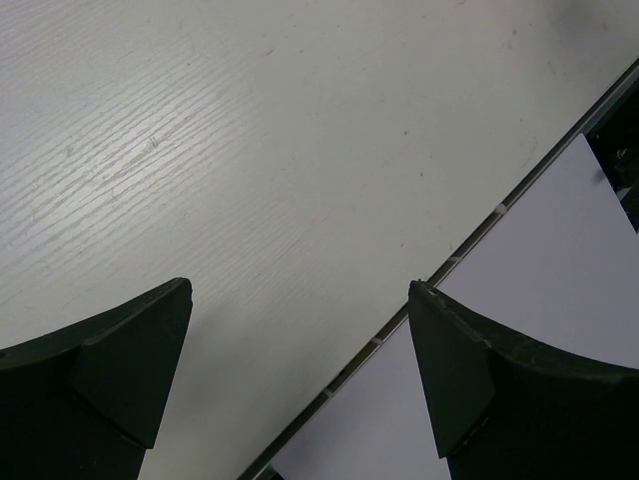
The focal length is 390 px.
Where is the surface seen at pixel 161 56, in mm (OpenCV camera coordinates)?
(-98, -121, 251)

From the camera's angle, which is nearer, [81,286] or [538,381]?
[538,381]

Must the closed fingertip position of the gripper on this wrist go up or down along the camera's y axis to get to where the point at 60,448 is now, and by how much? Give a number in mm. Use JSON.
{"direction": "down", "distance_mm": 23}

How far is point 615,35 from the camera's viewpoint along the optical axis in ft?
1.309

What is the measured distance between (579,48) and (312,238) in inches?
13.32

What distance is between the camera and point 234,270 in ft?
0.864

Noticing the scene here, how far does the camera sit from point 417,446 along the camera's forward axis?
1.003ft

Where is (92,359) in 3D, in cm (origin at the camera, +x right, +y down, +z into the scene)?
(-4.8, 2.5, 8.5)

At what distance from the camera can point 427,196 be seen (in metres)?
0.317

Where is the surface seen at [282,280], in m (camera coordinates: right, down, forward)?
(-0.021, 0.026, 0.274)

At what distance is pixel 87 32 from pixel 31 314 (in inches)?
6.78

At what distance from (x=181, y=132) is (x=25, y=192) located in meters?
0.096

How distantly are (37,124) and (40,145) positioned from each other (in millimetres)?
12

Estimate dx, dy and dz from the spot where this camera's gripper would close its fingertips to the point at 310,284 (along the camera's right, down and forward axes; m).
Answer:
(0.004, 0.012, 0.132)

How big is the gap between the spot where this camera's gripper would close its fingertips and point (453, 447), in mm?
74

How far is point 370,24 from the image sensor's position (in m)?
0.304

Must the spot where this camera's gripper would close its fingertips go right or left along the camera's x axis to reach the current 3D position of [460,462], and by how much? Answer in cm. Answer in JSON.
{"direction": "right", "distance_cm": 4.2}

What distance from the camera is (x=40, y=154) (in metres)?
0.227

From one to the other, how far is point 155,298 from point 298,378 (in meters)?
0.179

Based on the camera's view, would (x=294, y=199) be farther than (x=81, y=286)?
Yes

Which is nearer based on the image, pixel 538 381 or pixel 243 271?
pixel 538 381

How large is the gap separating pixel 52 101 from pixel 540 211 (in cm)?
38.8

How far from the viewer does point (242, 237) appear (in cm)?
26.5

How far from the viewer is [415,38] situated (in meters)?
0.317

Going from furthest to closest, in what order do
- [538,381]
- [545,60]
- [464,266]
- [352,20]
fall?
[545,60] > [464,266] > [352,20] > [538,381]

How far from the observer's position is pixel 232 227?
264mm

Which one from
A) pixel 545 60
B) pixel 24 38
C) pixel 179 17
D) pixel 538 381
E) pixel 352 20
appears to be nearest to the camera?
pixel 538 381
